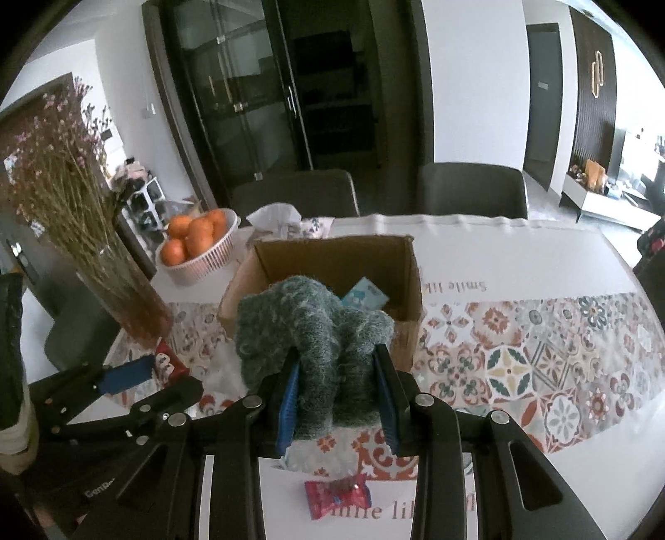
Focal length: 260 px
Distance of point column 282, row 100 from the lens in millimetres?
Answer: 1175 mm.
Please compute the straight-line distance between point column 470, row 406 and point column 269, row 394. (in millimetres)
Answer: 333 mm.
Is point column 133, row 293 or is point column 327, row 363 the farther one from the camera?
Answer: Point column 133, row 293.
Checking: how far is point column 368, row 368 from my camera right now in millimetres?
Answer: 106 mm.
